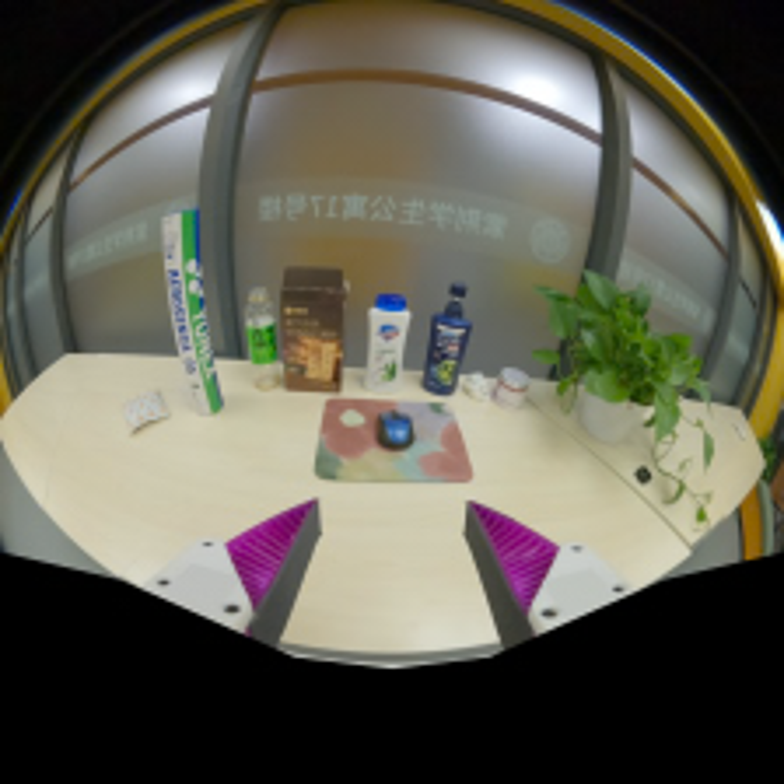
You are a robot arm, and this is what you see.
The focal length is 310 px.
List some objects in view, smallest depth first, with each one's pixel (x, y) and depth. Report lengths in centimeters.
- small white object: [204, 582], 6.8 cm
- small white object: [575, 582], 7.0 cm
- small black object: [642, 474], 47.8 cm
- green potted plant: [610, 348], 47.8 cm
- small white packet: [148, 407], 48.1 cm
- colorful mouse pad: [348, 449], 50.1 cm
- small black object: [393, 428], 50.7 cm
- brown box: [313, 299], 51.2 cm
- clear plastic bottle: [260, 320], 53.6 cm
- white bottle: [390, 320], 55.7 cm
- dark blue pump bottle: [449, 330], 57.5 cm
- small white object: [512, 383], 61.8 cm
- small white object: [477, 386], 66.0 cm

